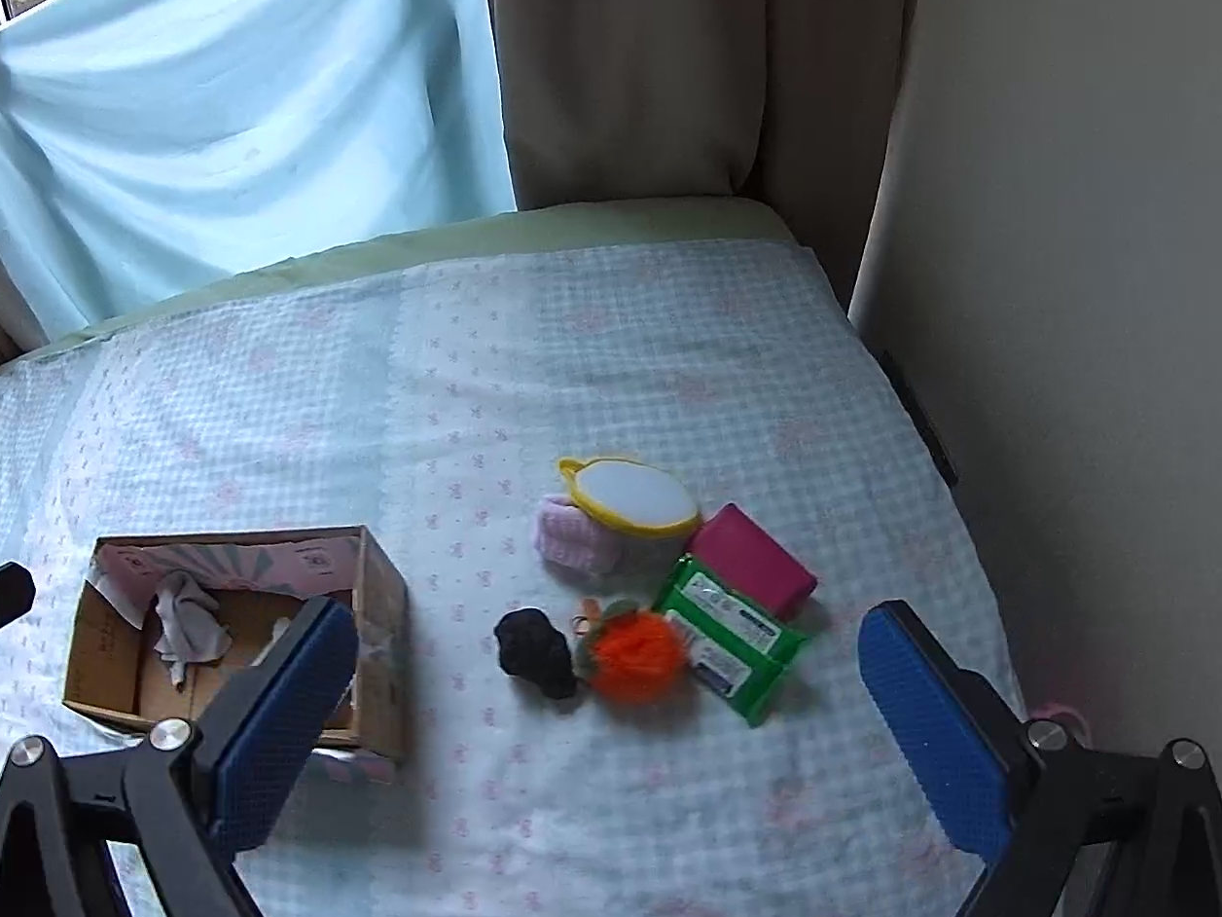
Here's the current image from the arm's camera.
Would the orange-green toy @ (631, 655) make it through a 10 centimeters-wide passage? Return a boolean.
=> true
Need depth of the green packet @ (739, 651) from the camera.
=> 41 centimeters
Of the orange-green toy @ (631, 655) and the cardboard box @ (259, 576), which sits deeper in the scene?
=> the cardboard box
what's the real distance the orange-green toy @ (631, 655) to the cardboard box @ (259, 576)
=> 34 centimeters
